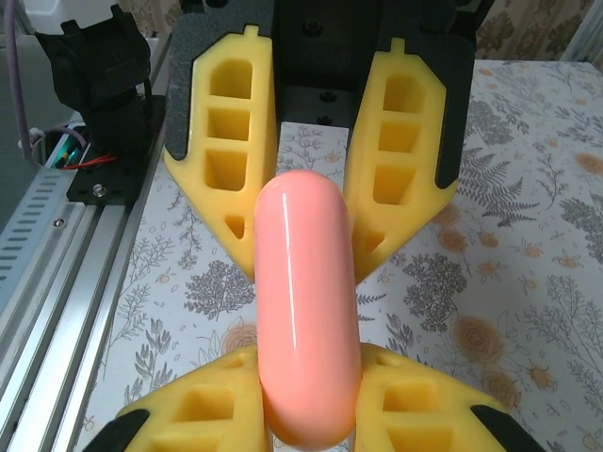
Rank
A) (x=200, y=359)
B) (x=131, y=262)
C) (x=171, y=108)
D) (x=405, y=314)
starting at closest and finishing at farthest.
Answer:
(x=171, y=108)
(x=200, y=359)
(x=405, y=314)
(x=131, y=262)

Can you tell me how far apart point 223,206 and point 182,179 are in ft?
0.042

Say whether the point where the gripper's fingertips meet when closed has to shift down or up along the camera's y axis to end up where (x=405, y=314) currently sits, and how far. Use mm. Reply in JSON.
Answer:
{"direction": "down", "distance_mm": 42}

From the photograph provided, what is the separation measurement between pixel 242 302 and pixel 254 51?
0.258 m

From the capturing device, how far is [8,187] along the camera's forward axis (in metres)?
0.397

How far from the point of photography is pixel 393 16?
9.7 cm

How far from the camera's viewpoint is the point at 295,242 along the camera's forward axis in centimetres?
7.4

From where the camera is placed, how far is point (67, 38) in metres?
0.309

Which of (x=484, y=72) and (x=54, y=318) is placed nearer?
(x=54, y=318)

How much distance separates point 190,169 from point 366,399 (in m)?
0.066

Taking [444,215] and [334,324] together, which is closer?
[334,324]

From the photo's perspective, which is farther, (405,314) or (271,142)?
(405,314)

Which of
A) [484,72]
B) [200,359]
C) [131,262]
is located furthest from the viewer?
[484,72]

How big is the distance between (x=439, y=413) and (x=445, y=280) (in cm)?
30.9

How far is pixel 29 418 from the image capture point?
0.848 feet

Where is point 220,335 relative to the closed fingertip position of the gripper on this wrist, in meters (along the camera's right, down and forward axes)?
(-0.071, 0.055, 0.211)

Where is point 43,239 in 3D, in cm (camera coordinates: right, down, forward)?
(-25.5, 1.4, 35.6)

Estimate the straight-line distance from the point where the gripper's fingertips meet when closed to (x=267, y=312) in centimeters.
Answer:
2.7

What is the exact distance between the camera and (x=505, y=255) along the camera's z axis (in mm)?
370

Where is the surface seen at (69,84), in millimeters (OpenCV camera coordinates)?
(-221, -133, 343)

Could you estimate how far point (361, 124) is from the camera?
0.098 meters

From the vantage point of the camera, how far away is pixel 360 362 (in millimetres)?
76

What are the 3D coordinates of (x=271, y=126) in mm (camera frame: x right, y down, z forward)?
(-9, -27, 100)

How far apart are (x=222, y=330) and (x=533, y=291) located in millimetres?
289

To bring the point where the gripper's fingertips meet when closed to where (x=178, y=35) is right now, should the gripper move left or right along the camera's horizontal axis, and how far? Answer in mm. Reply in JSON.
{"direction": "left", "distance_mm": 34}

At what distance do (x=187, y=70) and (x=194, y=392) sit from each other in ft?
0.253

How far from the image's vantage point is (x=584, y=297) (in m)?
0.344
